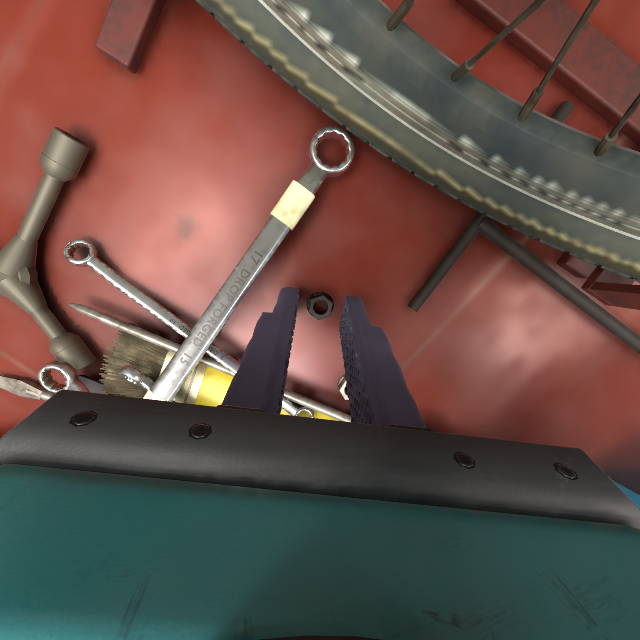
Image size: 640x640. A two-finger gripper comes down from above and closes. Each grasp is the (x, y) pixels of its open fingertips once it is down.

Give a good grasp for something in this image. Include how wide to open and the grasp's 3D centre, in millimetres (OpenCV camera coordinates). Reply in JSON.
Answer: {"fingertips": [[292, 309], [348, 300]], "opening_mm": 38, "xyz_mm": [0, -10, 219]}

